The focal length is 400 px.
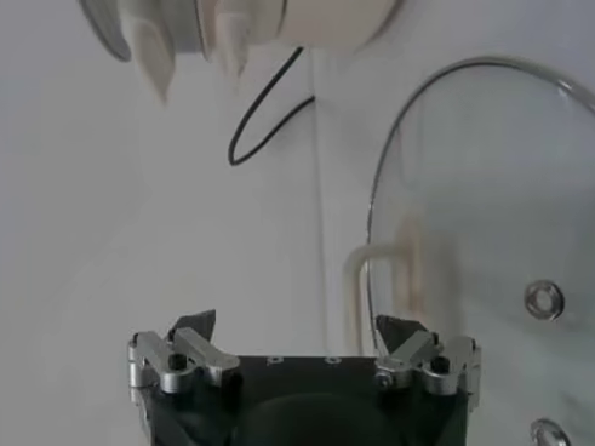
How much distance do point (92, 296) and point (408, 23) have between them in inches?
20.06

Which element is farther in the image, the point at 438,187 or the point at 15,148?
the point at 15,148

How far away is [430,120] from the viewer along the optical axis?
0.26 meters

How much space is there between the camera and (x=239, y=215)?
56.2cm

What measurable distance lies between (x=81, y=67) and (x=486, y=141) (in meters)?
0.52

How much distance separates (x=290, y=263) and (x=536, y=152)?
1.387 ft

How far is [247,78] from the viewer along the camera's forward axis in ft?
1.80

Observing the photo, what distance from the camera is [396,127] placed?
0.992 feet

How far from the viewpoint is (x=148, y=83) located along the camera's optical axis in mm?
269

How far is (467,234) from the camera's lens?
23.1cm

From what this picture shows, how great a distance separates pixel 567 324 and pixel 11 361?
0.65 metres

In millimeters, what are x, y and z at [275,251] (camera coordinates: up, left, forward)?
(-41, 32, 573)

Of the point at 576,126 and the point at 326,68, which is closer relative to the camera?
the point at 576,126

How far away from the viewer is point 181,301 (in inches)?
22.11

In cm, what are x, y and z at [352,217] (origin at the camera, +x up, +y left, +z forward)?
(0.6, -5.8, 43.3)

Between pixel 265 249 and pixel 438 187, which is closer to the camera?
pixel 438 187

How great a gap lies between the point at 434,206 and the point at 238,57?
6.34 inches

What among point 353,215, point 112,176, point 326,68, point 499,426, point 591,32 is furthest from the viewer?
point 112,176

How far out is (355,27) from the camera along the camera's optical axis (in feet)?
0.99

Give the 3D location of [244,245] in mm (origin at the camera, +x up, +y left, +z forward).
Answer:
(-32, 77, 567)

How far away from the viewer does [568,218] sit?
0.17m

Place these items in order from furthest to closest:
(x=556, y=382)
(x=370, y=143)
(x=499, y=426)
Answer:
(x=370, y=143) > (x=499, y=426) > (x=556, y=382)

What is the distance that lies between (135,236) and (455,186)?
0.44m
